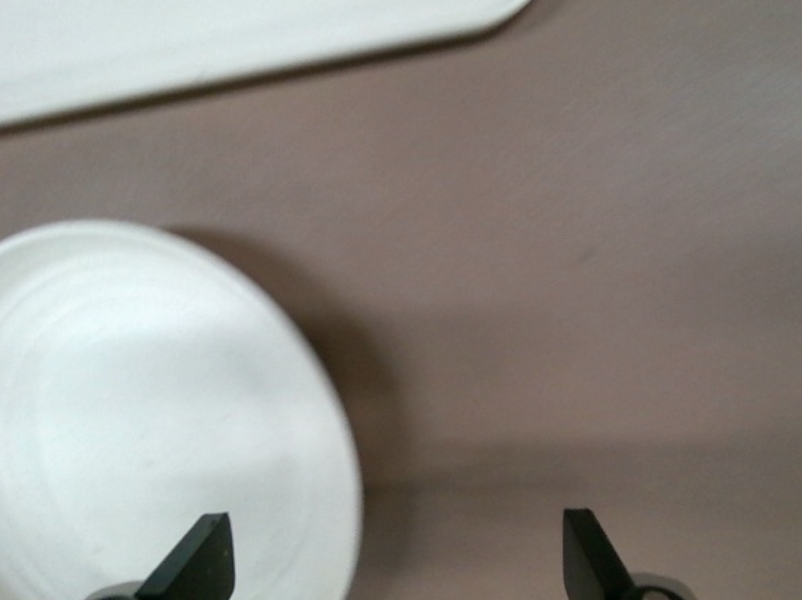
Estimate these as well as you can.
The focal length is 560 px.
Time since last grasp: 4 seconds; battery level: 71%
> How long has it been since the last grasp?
It has been 4 seconds since the last grasp.
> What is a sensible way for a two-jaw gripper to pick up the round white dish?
Grip it gently by the rim
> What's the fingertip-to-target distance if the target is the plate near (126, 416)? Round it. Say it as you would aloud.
Thirteen centimetres.
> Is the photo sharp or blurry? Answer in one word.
Blurry
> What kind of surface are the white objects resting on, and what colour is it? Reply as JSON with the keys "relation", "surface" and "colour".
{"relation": "on", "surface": "flat surface", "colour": "brown"}
